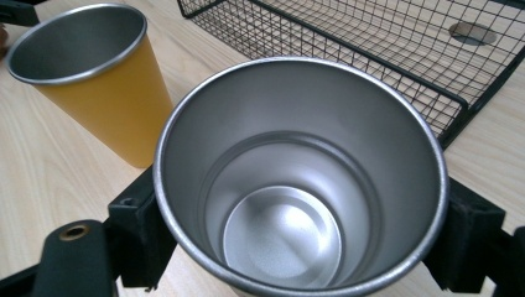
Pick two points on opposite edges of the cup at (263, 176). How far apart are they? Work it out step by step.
Actual size ≈ 7.4 cm
Endpoints: (154, 176), (446, 176)
Apparent size = 446 - 154 = 292 px
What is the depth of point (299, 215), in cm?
12.1
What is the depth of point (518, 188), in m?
0.205
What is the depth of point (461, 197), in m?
0.067
